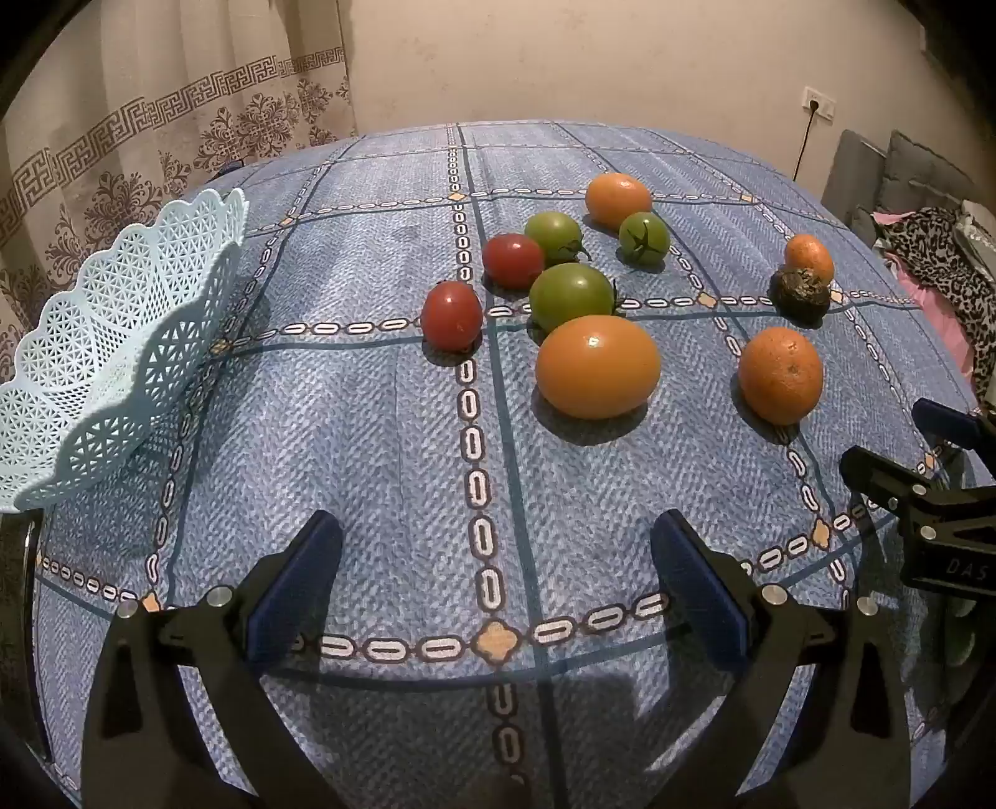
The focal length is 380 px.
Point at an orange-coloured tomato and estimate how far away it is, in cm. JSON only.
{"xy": [596, 363], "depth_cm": 11.3}
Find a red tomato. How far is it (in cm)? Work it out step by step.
Location: (451, 310)
Edge pixels: (451, 281), (451, 351)
Span in the image = 351 - 281 = 70 px
True span ≈ 2.7 cm
Distance from the camera = focal length · true span / span in the image = 380 · 2.7 / 70 = 14.7 cm
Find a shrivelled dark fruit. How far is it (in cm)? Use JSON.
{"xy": [800, 296], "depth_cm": 15.7}
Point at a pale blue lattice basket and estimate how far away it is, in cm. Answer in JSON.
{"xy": [181, 274], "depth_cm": 17.3}
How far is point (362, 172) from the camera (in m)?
0.275
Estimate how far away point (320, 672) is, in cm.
8.4
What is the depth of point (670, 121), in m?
0.831
